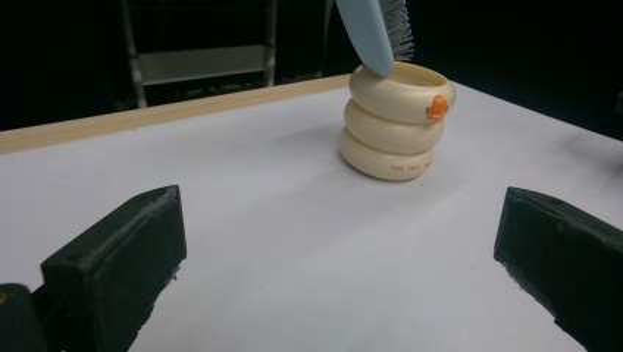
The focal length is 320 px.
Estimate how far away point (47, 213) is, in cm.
24.0
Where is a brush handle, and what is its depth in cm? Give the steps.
Pixel: (366, 31)
Edges: (352, 41), (386, 30)
Span in the image = sqrt((386 - 352)^2 + (41 - 30)^2) = 36 px
Physical span: about 2.9 cm
Depth = focal length * physical span / span in the image = 320 * 2.9 / 36 = 25.8 cm
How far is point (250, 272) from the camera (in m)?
0.220
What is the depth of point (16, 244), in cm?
21.4
